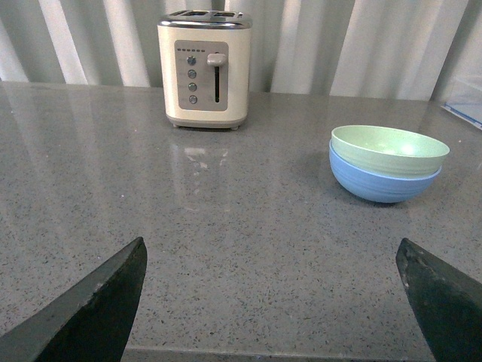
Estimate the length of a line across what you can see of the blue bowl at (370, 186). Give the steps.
True span ≈ 11.0 cm
Opposite edges: (331, 166), (425, 188)
Span in pixels = sqrt((425 - 331)^2 + (188 - 166)^2) = 97 px
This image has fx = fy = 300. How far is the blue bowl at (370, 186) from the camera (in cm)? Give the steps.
Distance = focal length * true span / span in pixels = 300 * 11.0 / 97 = 34.0 cm
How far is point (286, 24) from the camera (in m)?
0.692
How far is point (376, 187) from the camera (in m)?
0.344
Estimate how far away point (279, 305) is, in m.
0.253
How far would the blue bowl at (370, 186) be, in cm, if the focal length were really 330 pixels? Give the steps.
Distance = focal length * true span / span in pixels = 330 * 11.0 / 97 = 37.4 cm
